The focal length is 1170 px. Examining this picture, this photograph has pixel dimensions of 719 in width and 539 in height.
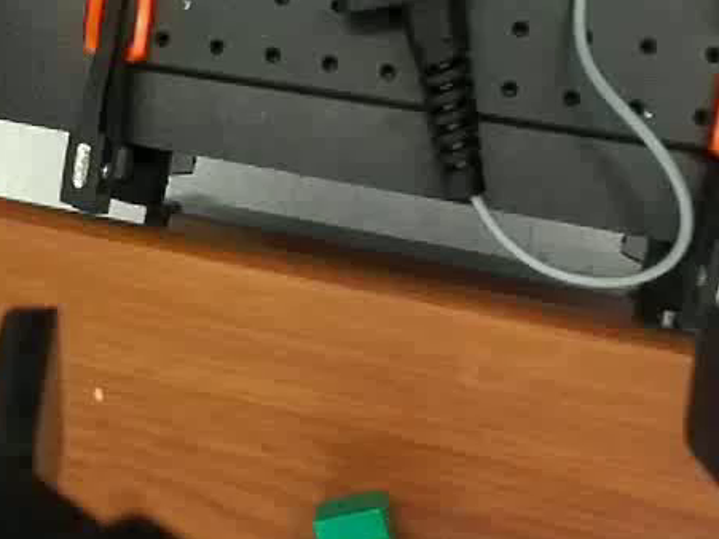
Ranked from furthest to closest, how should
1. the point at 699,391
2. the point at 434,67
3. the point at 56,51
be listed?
the point at 56,51, the point at 434,67, the point at 699,391

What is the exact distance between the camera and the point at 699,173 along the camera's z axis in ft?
1.707

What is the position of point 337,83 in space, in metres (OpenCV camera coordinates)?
(-0.011, -0.084, 0.526)

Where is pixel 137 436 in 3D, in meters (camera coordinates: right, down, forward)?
(-0.102, 0.077, 0.535)

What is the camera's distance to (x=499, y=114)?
0.523 meters

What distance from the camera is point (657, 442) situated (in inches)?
20.25

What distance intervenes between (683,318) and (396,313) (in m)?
0.118

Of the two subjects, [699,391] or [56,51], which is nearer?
[699,391]

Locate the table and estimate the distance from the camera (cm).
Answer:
(520, 436), 51.9 cm

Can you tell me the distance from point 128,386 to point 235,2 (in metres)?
0.183

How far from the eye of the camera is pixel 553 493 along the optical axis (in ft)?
1.706

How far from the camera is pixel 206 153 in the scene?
0.541 m

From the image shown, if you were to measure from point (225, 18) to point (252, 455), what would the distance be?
0.199 m

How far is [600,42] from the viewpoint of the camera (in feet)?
1.697

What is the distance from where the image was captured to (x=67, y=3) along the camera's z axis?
1.770 ft

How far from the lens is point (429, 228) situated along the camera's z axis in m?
1.102

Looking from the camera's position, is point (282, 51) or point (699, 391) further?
point (282, 51)
